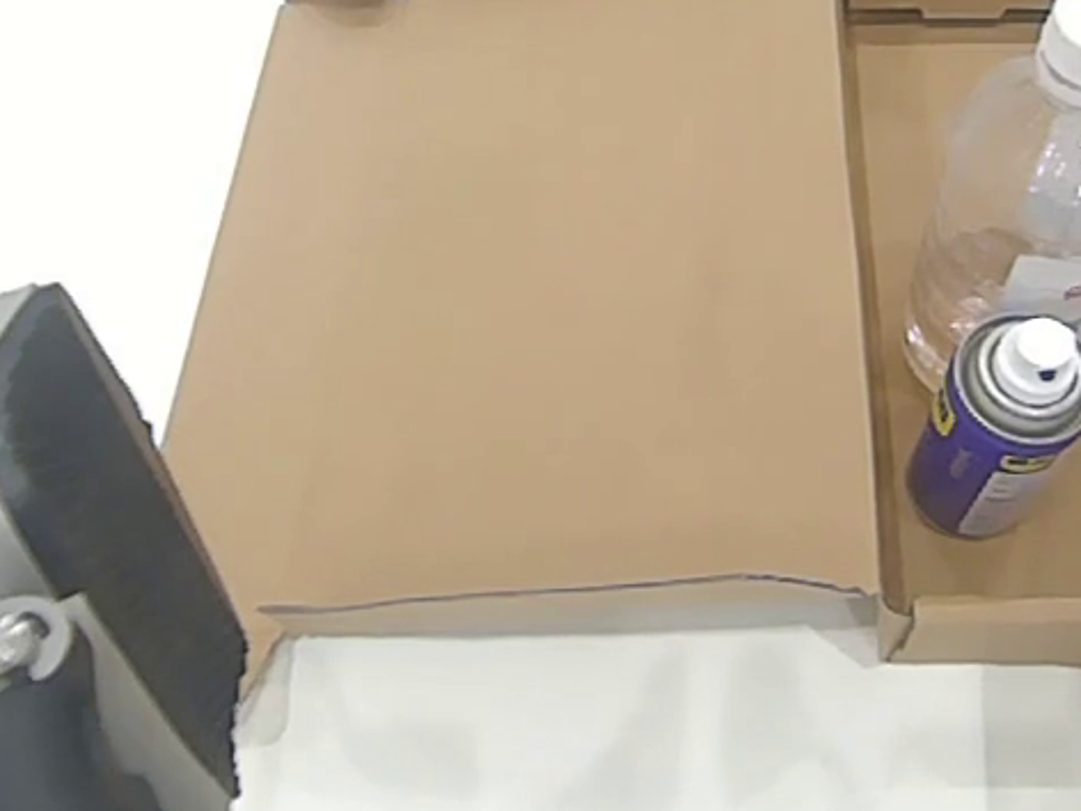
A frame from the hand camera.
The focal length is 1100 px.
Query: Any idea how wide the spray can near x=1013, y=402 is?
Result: 3.9 cm
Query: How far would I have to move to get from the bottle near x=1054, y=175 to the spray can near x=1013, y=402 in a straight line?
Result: 6.5 cm
